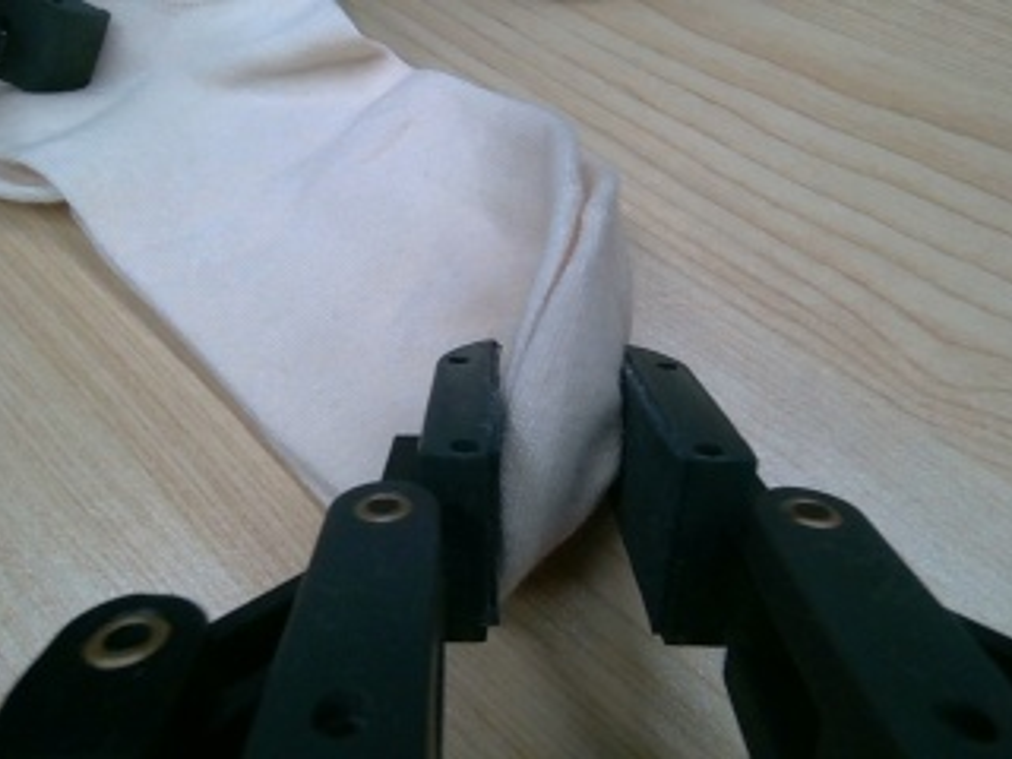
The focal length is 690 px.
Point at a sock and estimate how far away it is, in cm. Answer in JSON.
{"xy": [349, 213], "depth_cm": 12.8}
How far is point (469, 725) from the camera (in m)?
0.10
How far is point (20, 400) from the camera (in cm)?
12.7
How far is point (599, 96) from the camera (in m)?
0.16
